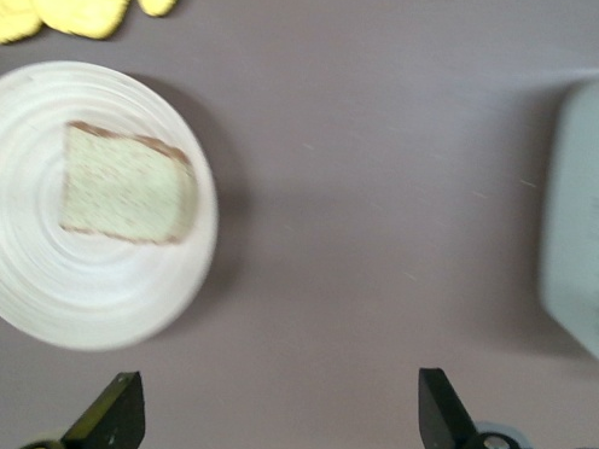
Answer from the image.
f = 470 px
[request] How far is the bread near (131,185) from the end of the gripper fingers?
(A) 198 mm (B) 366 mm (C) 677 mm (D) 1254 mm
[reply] (B) 366 mm
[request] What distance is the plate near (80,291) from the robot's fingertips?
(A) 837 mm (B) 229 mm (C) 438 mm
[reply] (C) 438 mm
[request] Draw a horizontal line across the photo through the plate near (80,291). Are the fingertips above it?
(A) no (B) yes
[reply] (A) no
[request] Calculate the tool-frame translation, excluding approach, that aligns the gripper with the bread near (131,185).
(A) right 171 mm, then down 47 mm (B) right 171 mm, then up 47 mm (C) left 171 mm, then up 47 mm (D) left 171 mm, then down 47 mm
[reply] (C) left 171 mm, then up 47 mm
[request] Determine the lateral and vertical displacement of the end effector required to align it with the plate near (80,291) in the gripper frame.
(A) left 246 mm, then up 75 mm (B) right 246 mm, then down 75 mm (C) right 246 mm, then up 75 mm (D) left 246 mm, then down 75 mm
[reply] (D) left 246 mm, then down 75 mm
